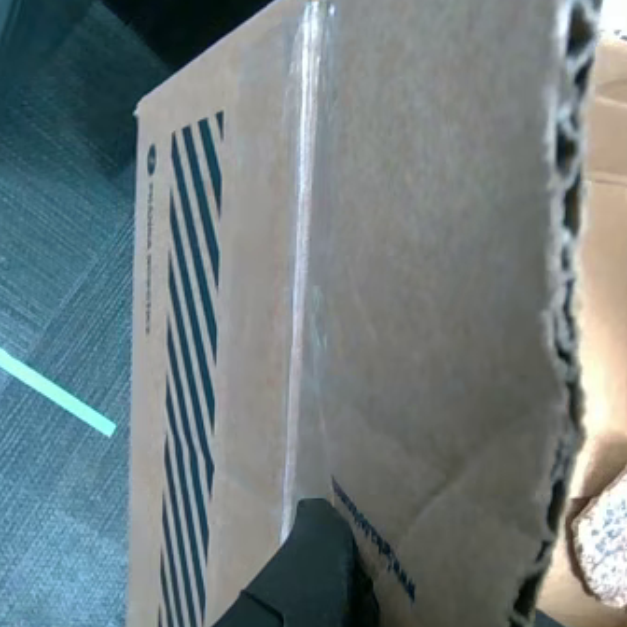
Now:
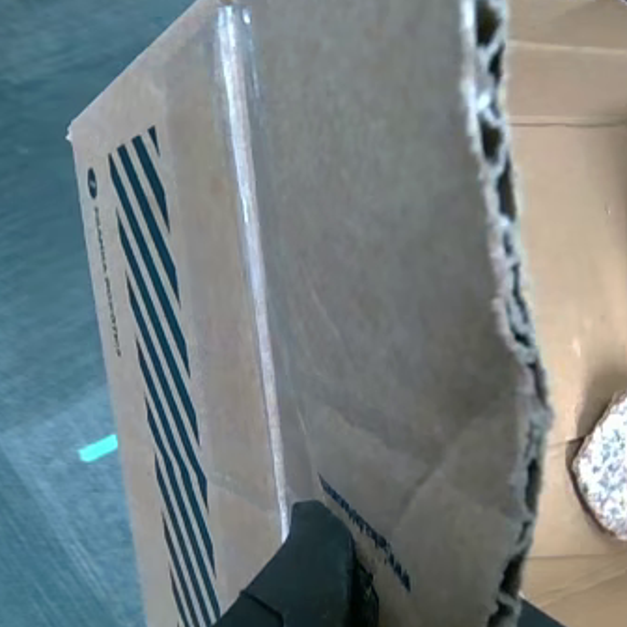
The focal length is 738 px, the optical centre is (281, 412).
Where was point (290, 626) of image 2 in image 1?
on the gripper
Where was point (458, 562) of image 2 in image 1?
on the gripper
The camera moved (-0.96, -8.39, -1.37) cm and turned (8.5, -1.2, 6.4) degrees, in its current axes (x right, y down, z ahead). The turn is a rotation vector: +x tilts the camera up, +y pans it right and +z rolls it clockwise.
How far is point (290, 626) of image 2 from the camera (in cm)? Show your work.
In image 1: it moves with the camera, so can't triangulate
Depth ≈ 6.6 cm
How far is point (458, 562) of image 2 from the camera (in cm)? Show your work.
In image 1: it moves with the camera, so can't triangulate
Depth ≈ 6.7 cm
